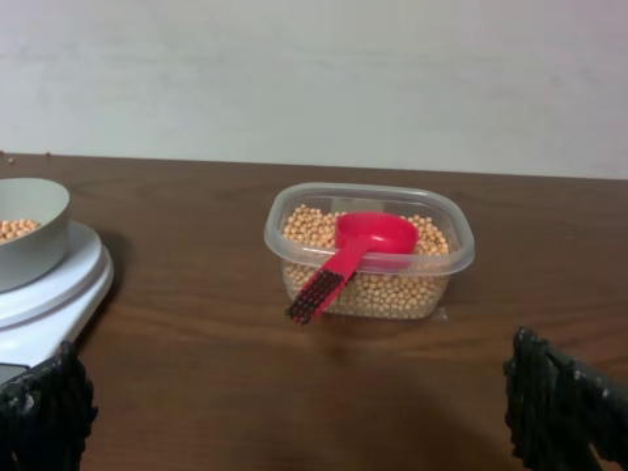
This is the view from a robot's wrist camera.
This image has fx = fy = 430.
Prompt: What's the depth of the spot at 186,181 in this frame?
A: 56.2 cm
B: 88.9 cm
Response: A

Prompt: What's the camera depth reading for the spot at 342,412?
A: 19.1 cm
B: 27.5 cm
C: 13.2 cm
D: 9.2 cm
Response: B

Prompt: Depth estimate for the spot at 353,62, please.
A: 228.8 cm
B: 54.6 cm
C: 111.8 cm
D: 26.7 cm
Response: B

